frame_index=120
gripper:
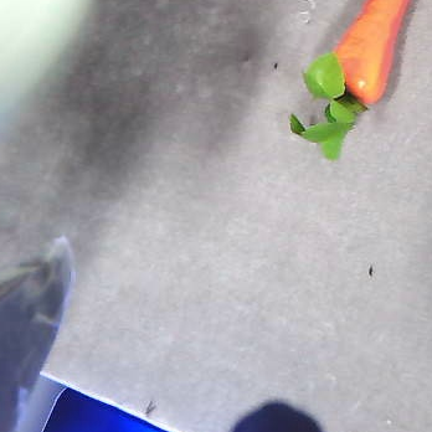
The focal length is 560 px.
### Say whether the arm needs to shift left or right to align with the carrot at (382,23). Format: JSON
{"result": "right"}

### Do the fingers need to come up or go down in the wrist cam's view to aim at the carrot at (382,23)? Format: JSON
{"result": "up"}

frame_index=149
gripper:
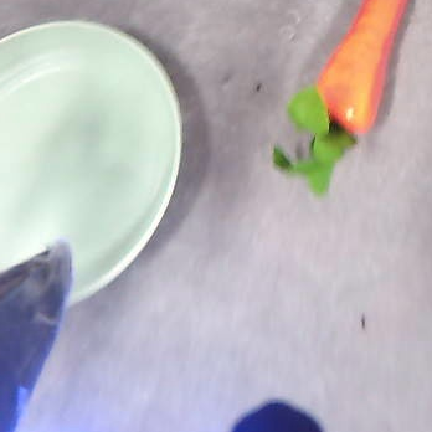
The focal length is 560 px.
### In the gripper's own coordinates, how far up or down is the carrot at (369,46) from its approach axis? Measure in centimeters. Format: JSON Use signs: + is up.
{"up_cm": 0.7}

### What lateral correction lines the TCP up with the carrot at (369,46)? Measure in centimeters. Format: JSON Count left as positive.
{"left_cm": -6.3}

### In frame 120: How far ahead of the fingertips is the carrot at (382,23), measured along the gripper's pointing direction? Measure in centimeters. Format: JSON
{"result_cm": 27.4}

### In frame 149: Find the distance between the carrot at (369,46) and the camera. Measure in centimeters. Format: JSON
{"result_cm": 34.7}

